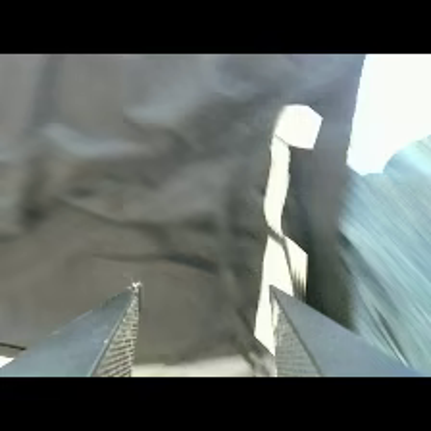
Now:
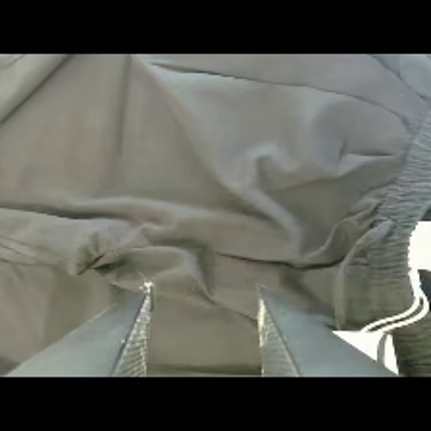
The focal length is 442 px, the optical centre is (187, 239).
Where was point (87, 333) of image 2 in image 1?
on the gripper
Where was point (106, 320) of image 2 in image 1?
on the gripper
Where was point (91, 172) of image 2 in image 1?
out of view
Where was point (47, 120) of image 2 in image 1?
out of view
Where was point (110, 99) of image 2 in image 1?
out of view
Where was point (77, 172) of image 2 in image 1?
out of view
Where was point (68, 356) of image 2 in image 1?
on the gripper
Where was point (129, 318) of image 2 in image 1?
on the gripper
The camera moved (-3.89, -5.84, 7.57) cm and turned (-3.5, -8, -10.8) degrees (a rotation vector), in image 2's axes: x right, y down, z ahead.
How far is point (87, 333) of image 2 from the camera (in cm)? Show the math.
Match in image 1: it moves with the camera, so can't triangulate
Estimated depth ≈ 12.3 cm
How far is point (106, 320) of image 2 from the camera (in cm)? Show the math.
Match in image 1: it moves with the camera, so can't triangulate
Estimated depth ≈ 13.2 cm
